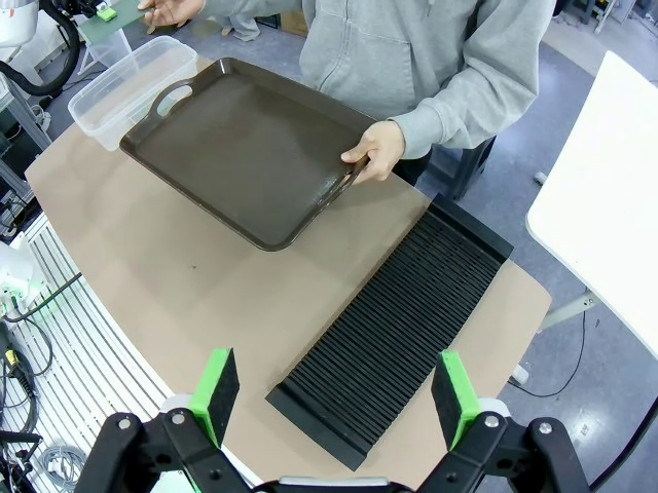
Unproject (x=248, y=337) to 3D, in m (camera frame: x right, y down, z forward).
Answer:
(-0.140, 0.144, 0.619)

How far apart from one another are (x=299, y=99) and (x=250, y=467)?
638 mm

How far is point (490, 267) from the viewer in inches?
25.69

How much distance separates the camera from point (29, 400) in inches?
25.65

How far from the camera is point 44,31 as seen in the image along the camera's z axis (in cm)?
201.5

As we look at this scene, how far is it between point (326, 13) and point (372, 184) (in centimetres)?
35.6

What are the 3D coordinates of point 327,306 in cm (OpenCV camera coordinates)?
(-0.4, 9.2, 64.2)

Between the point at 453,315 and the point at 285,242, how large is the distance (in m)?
0.330

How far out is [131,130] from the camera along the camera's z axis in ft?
1.817

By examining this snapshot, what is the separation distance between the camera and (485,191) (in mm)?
1799

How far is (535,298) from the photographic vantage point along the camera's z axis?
0.654m

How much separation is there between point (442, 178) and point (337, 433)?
1.519 m

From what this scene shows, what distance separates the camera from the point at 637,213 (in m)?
0.730

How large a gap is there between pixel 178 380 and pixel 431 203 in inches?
22.15

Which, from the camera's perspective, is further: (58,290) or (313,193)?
(58,290)

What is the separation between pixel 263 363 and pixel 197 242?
0.863 feet

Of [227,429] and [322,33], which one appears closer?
[227,429]

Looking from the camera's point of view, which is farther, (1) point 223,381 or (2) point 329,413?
(2) point 329,413

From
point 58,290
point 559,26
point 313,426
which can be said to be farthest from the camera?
point 559,26

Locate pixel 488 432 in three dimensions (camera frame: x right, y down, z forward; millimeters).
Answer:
(44, 50, 88)

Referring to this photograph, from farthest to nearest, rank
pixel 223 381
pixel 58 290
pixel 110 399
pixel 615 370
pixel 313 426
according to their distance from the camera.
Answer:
pixel 615 370, pixel 58 290, pixel 110 399, pixel 313 426, pixel 223 381

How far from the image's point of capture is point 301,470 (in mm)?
533

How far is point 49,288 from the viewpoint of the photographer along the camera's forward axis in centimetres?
77.8
